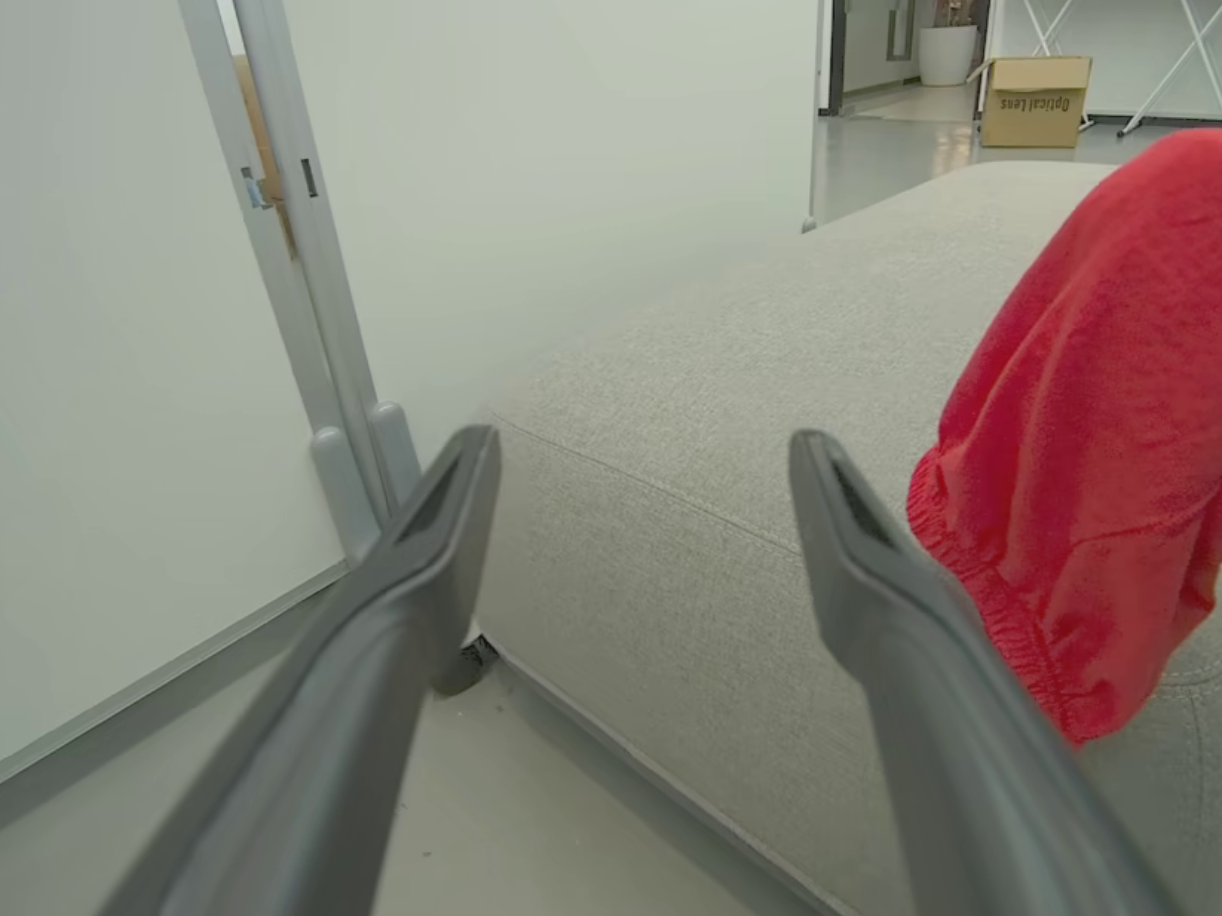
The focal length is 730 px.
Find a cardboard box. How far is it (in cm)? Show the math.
Location: (1034, 101)
Edge pixels: (985, 102), (1084, 102)
Apparent size = 1084 - 985 = 99 px
Physical size ≈ 39.1 cm
Depth = focal length × physical size / apparent size = 730 × 39.1 / 99 = 288.3 cm
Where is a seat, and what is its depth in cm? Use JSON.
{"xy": [743, 452], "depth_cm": 45.1}
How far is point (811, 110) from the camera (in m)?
1.296
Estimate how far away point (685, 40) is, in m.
1.012
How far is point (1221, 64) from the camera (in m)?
3.011
